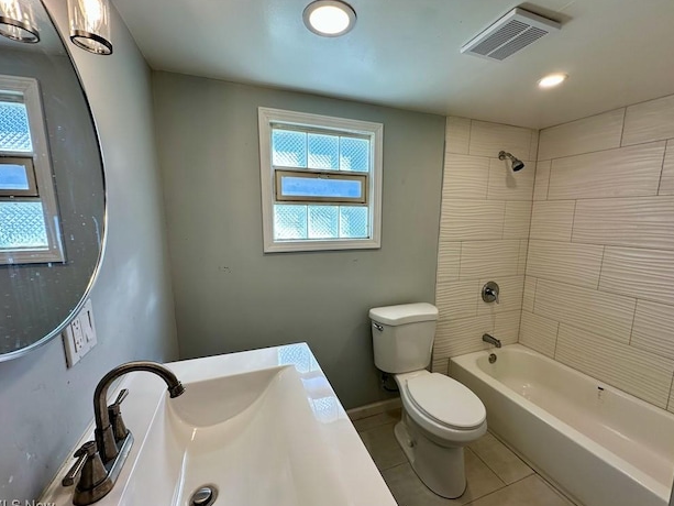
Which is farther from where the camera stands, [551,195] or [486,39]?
[551,195]

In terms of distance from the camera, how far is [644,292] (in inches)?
63.6

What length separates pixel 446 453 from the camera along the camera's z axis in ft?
4.68

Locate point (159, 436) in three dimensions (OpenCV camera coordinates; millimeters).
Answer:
(-477, 494, 739)

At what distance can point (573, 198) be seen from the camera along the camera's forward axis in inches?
77.0

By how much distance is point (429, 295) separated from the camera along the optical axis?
2.02 m

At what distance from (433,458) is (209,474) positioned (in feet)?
4.01

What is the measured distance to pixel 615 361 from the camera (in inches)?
69.3

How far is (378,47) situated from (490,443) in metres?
2.34

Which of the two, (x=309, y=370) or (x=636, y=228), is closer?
(x=309, y=370)

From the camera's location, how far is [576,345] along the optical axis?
1.96m

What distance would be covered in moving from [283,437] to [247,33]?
4.62ft

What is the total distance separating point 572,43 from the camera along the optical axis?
43.5 inches

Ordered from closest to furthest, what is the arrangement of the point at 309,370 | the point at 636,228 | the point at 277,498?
the point at 277,498 → the point at 309,370 → the point at 636,228

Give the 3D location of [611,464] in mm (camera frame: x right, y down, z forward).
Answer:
(1258, 970, 1239)

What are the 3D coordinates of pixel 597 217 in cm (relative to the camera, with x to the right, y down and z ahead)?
(173, -24, 183)

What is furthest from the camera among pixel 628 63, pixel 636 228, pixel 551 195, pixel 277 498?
pixel 551 195

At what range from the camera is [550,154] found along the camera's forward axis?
82.6 inches

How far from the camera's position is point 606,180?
1.78m

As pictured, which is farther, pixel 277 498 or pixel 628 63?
pixel 628 63

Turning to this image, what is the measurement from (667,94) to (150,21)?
2.51m

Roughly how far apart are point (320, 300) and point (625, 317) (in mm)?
1908

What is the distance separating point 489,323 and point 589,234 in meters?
0.92
